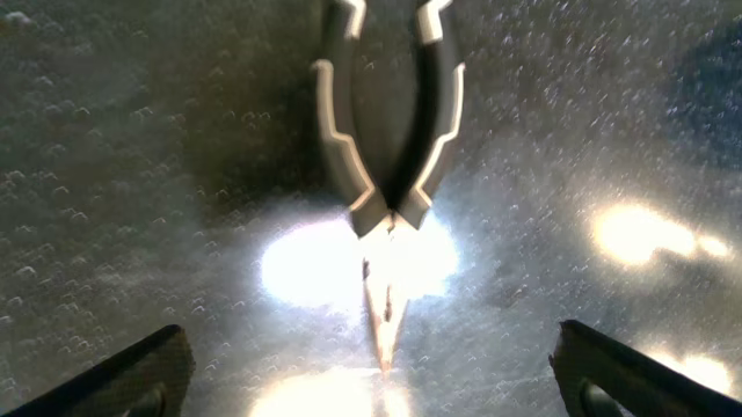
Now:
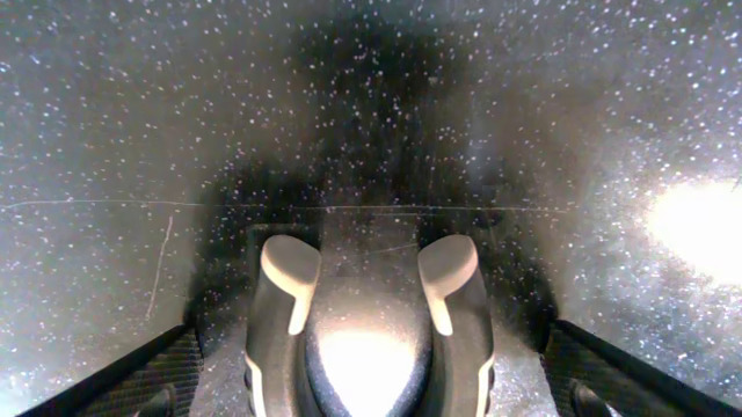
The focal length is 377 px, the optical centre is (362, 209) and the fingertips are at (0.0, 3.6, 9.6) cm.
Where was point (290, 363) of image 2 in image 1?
[352, 70]
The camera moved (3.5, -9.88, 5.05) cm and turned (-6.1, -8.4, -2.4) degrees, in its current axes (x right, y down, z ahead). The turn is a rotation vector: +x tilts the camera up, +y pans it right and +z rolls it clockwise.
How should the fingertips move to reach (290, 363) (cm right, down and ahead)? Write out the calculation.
Same point in image 1: (352, 70)
Lens distortion: small
Without the rotation = (352, 70) rotated by (6.1, 8.4, 2.4) degrees = (415, 22)
Shift in y = 22 - 363 = -341 px
Pixels from centre = 22 - 209 = -187 px
Depth = (focal length × move down - pixels from centre × move ahead) / shift = (377 × (-9.88) - (-187) × 5.05) / (-341) = (-3724.76 - (-944.35)) / (-341) = -2780.41 / (-341) = 8.2 cm
Right of the camera = (x - centre x) × depth / focal length = (290 - 362) × 8.2 / 377 = -1.6 cm
Down from the camera = (y - centre y) × depth / focal length = (363 - 209) × 8.2 / 377 = 3.3 cm
Offset = (right, down, depth) - fingertips = (-1.6, 3.3, 8.2) - (0.0, 3.6, 9.6) = (-1.6, -0.3, -1.4) cm
Would the fingertips close on that exact spot? yes
